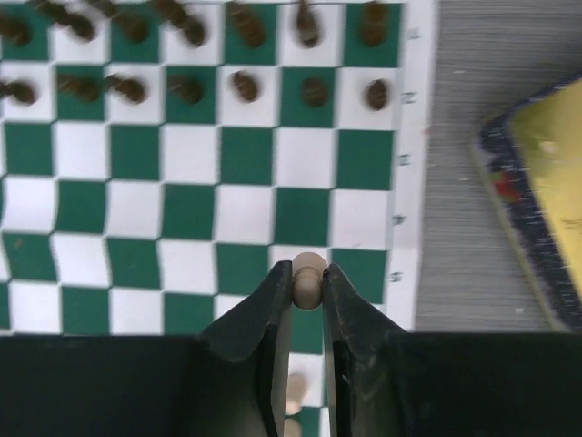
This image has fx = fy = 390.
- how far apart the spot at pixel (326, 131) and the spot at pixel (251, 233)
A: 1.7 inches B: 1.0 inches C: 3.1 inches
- C: 3.1 inches
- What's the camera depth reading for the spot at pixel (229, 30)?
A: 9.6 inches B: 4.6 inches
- A: 9.6 inches
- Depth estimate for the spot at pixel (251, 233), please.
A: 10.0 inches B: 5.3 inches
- A: 10.0 inches
